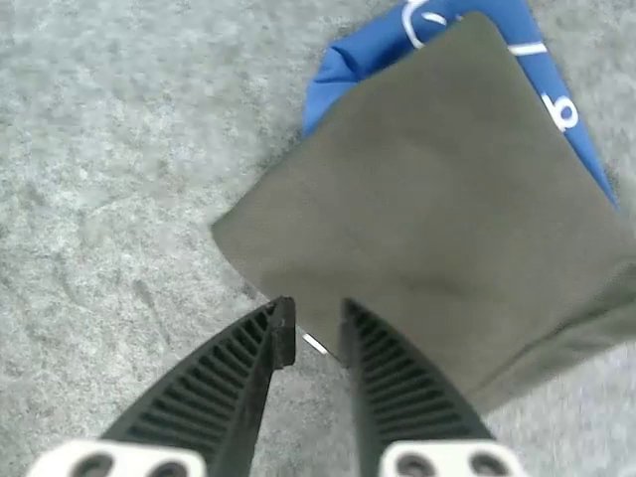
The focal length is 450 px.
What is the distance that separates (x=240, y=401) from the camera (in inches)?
3.65

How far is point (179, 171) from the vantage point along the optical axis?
0.240 m

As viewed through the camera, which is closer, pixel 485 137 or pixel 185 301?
pixel 485 137

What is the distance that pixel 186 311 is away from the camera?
0.259 m

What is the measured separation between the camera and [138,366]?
10.57 inches

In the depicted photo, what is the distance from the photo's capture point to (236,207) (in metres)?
0.194

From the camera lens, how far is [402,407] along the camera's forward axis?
0.090 meters

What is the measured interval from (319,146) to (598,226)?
0.131 metres

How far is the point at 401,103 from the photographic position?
191mm

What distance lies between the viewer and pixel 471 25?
0.630 feet

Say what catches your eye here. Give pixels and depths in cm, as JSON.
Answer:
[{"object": "dark folded shirt", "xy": [427, 229], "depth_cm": 20.3}, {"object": "blue shirt", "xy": [343, 70], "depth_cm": 20.6}]

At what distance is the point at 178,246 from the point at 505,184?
0.558 feet

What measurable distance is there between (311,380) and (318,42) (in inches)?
7.36

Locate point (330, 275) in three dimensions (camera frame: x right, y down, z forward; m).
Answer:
(0.007, 0.018, 0.201)

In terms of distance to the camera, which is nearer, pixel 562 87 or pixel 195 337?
pixel 562 87

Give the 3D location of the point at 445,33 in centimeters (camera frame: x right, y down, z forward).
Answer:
(5.6, -8.5, 19.2)

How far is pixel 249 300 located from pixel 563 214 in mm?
165
